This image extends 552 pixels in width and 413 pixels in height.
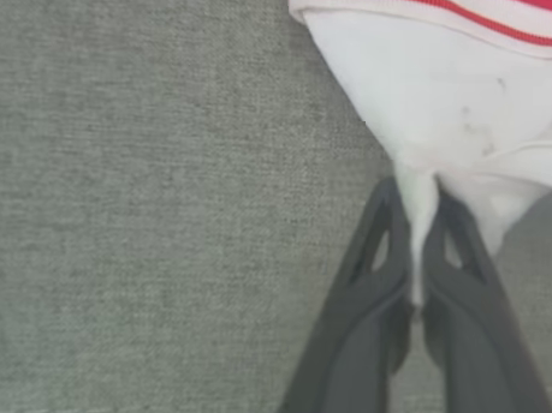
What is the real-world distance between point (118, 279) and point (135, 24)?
6.4 centimetres

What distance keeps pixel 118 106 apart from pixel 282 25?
0.150 feet

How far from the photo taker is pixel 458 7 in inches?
6.10

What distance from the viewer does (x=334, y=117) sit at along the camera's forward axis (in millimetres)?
158

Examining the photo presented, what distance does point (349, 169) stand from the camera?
155 mm

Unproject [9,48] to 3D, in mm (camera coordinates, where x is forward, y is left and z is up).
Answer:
(161, 63, 39)

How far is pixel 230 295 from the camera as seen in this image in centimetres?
15.2

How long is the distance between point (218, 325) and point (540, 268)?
85mm

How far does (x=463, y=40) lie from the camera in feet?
0.504

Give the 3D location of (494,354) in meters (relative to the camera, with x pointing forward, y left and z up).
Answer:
(0.066, -0.025, -0.017)

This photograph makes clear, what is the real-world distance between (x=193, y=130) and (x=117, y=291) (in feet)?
0.137

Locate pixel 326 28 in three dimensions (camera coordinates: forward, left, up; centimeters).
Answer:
(15.2, -1.3, 4.6)

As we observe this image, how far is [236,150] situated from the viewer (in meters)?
0.156

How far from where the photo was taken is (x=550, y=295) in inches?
6.06

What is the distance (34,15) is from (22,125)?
0.029m

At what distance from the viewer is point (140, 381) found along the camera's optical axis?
5.92 inches

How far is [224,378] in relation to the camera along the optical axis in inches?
5.94

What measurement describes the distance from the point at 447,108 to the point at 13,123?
0.105 meters
